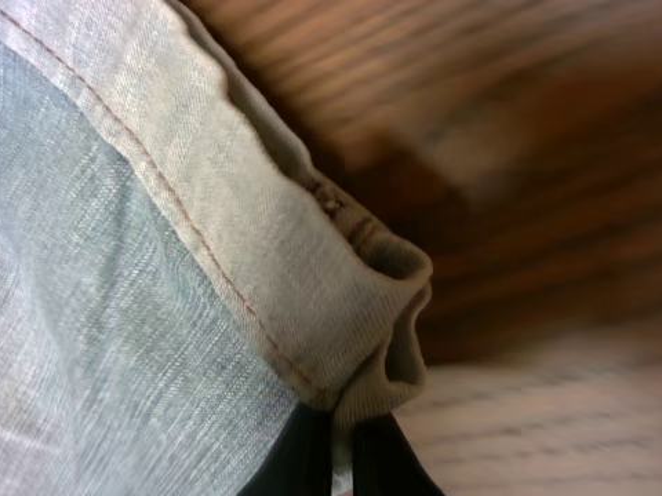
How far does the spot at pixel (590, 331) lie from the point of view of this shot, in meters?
0.08
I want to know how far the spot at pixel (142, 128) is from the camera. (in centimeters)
11
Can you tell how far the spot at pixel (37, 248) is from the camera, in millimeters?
138
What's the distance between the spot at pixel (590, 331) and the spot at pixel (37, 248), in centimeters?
15
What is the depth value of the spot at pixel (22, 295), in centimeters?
15
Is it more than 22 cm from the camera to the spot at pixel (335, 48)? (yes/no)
No.
